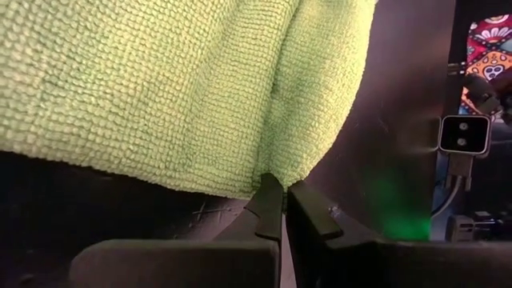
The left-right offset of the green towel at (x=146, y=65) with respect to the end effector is 4.8 centimetres to the left.
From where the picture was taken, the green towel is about 8.9 centimetres away.
